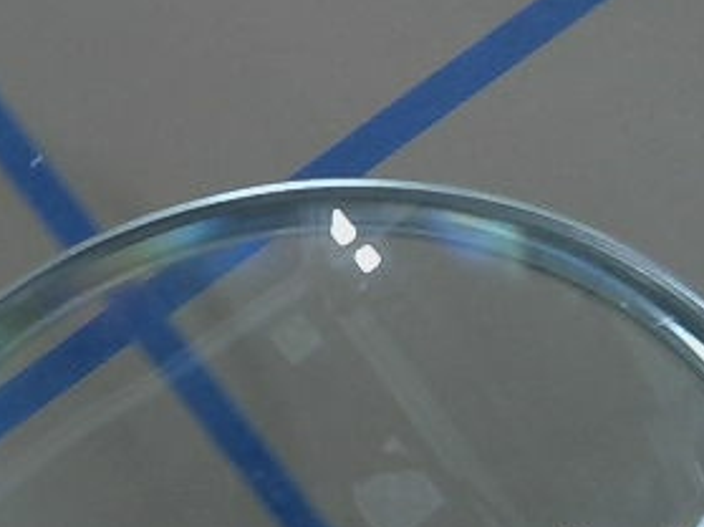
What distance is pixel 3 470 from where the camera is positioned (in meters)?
0.27

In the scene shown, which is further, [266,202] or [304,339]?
[304,339]

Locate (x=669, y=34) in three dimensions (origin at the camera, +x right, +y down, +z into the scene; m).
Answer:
(0.078, -0.056, 0.291)

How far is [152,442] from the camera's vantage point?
0.28 m

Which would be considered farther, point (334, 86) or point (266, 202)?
point (334, 86)

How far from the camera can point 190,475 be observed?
277 mm

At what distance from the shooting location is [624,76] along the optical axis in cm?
29.0

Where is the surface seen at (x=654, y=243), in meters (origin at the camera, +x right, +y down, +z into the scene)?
(0.075, -0.005, 0.295)

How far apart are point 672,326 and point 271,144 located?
11.7cm

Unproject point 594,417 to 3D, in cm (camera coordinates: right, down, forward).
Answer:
(5.5, 3.5, 26.9)

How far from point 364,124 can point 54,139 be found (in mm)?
74

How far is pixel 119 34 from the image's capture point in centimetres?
27.4

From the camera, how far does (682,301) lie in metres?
0.20

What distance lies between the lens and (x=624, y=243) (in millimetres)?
294

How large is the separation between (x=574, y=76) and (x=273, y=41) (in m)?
0.07

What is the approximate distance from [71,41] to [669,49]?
14.5 centimetres

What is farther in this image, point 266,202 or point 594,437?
point 594,437

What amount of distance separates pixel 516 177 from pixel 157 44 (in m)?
0.09

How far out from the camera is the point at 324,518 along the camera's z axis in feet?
0.91

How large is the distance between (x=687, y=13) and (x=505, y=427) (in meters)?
0.11

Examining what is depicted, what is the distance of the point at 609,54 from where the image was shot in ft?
0.95
